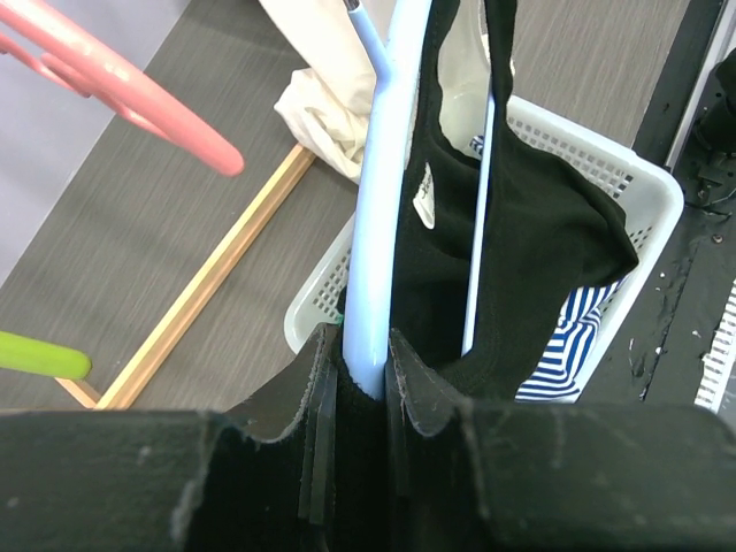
### What's the spatial distance between the spot at pixel (114, 219) and the spot at pixel (656, 96)? Measure in cm. Just the number.
74.8

### In this picture, how far from the camera is the spot at pixel (114, 219)? Measure in cm. Just the number.
63.5

### What's the camera's distance to the spot at pixel (274, 131)? Measure in cm. Just the number.
63.5

### how far away is the spot at pixel (6, 237) from the spot at pixel (349, 412)
Measure in cm. Just the number.
71.3

### What distance separates the spot at pixel (6, 237) from the camera? Measure in cm. Just the number.
61.2

### What's the depth of the spot at pixel (656, 96) in this frame? Measure in cm. Just the number.
57.4

### Looking at this photo, would you say the spot at pixel (349, 412) is nearer to the camera than the spot at pixel (248, 347)? Reply YES or NO.
YES

